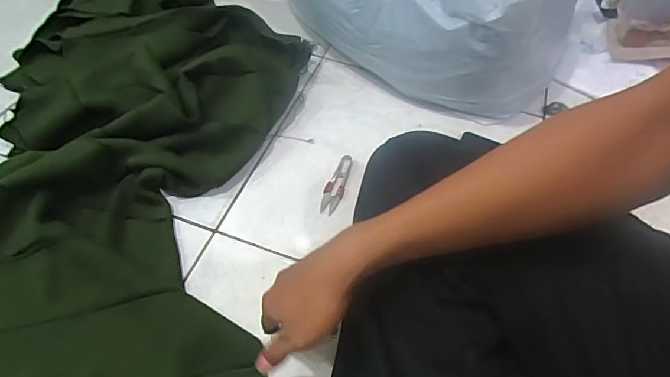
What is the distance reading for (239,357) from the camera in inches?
18.38

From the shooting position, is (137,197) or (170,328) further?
(137,197)

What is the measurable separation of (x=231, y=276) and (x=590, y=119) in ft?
1.341

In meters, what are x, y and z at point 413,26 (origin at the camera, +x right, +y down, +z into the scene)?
(0.114, -0.234, 0.623)

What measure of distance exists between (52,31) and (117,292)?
0.480 meters

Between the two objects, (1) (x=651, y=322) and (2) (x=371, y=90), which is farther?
(2) (x=371, y=90)

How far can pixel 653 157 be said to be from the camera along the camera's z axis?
28.9cm

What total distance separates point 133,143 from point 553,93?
27.73 inches

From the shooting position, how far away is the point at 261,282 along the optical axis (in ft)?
1.716

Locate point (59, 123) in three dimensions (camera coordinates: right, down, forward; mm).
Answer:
(-367, -86, 577)

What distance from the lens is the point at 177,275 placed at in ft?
1.694

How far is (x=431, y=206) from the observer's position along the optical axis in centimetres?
33.4

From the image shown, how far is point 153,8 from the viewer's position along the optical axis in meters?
0.809

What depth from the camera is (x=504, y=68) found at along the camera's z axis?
618 mm

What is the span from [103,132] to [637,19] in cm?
91.2

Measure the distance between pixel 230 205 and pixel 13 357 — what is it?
280mm

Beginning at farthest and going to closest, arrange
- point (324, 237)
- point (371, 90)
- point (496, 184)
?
point (371, 90) → point (324, 237) → point (496, 184)

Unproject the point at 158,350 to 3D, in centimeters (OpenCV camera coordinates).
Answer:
(-18.8, 17.2, 46.0)

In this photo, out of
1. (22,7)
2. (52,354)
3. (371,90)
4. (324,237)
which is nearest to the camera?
(52,354)

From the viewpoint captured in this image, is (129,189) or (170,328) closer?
(170,328)

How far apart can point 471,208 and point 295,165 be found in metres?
0.356

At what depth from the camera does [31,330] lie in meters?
0.466

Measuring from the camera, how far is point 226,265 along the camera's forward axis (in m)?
0.535
